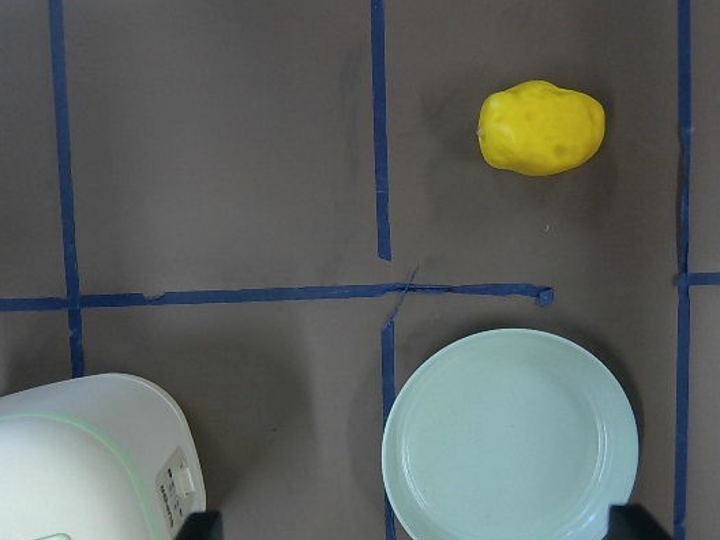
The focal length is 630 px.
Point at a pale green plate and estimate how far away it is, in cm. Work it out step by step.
Location: (510, 452)
Edges: (382, 454), (638, 454)
Size in the image = 638 - 382 = 256 px
True size ≈ 19.9 cm
Distance = focal length · true size / size in the image = 630 · 19.9 / 256 = 49.0 cm
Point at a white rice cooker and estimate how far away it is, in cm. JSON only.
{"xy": [75, 472], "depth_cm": 32.4}
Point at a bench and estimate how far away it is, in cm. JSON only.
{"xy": [225, 145], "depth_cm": 48.4}
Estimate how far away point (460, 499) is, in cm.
49.9
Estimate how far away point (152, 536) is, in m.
0.349
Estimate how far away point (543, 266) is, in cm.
49.6
